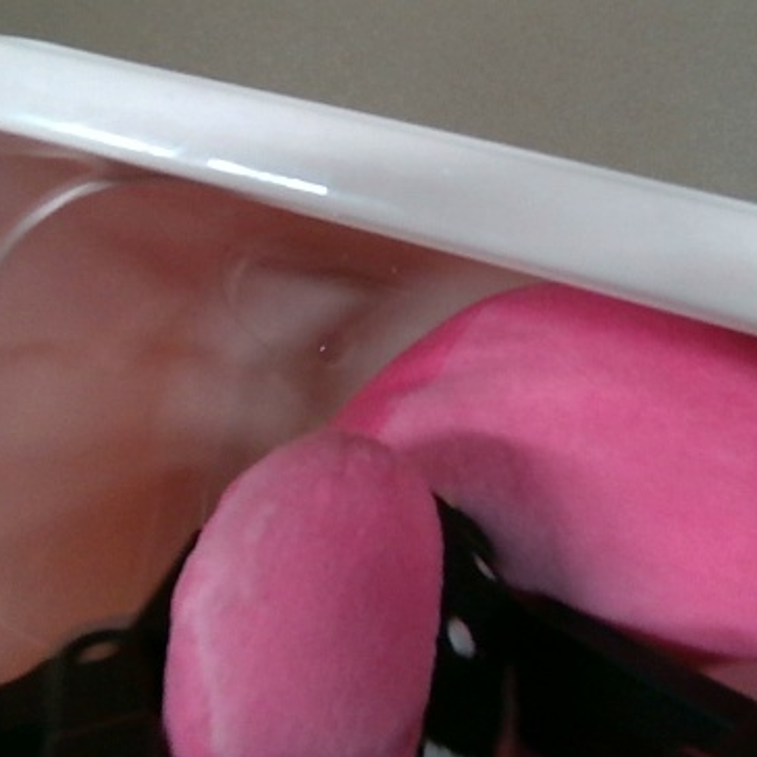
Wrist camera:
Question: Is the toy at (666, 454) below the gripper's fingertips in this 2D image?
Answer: No.

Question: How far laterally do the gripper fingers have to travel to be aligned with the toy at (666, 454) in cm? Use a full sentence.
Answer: To line the gripper up with the toy at (666, 454), it needs to move 4.6 centimetres right.

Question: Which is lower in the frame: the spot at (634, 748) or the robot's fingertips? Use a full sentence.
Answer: The spot at (634, 748) is lower in the frame.

